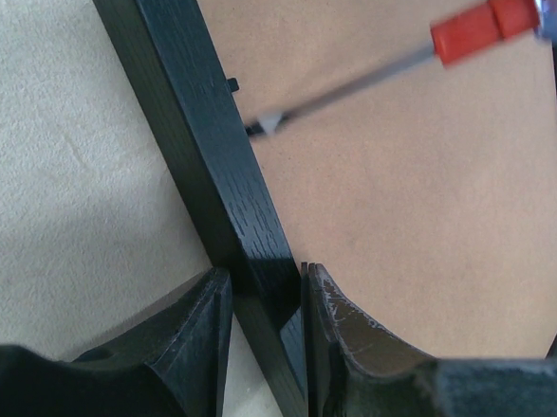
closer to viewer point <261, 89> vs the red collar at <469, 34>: the red collar at <469, 34>
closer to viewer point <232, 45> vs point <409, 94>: point <232, 45>
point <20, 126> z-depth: 0.113 m
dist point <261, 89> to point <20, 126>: 0.076 m
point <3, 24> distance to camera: 0.109 m
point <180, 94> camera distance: 0.116 m
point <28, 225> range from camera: 0.116 m
